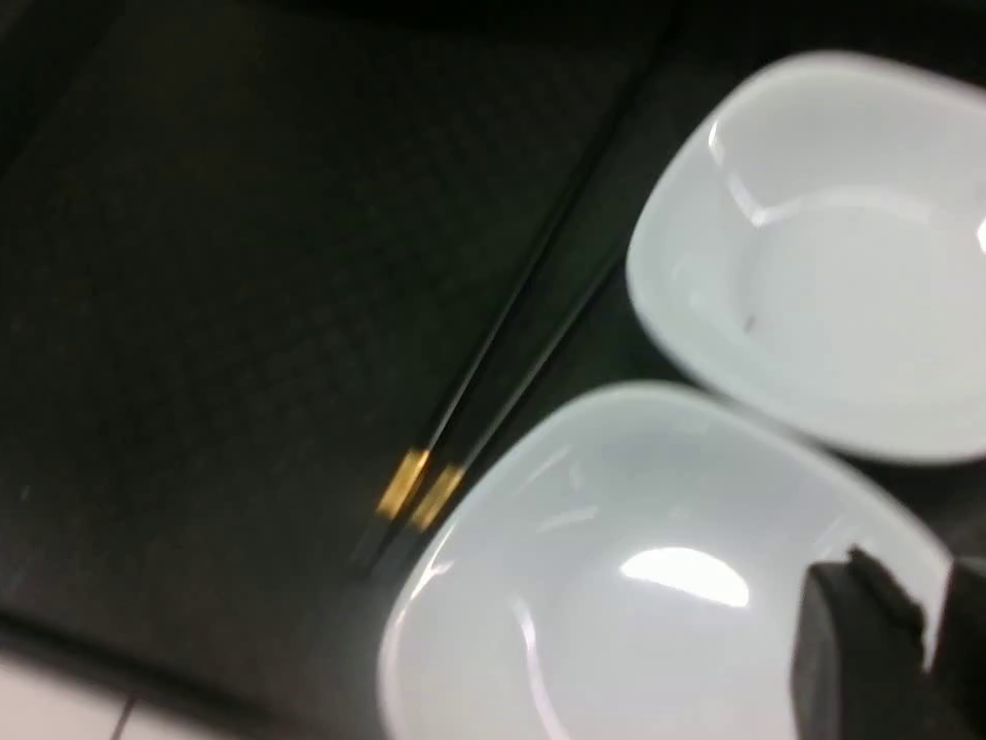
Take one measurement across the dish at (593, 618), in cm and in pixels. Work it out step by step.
Physical size ≈ 13.0 cm
Edges: (420, 561), (950, 561)
Apparent size = 950 - 420 = 530 px
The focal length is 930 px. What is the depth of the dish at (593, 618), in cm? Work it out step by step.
Depth = focal length · physical size / apparent size = 930 · 13.0 / 530 = 22.8 cm
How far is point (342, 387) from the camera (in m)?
0.300
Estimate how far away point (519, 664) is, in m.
0.242
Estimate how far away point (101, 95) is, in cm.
37.8
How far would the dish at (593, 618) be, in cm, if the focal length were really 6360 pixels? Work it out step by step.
Depth = focal length · physical size / apparent size = 6360 · 13.0 / 530 = 156.0 cm
